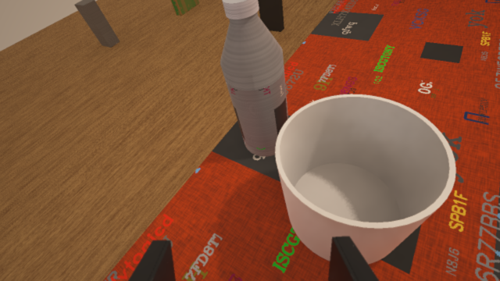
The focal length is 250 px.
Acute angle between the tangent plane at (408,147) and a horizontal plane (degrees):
88°
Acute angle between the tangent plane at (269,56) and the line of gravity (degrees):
27°
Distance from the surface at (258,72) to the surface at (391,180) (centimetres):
17.8 cm
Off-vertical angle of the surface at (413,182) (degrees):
2°
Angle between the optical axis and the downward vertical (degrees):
41°
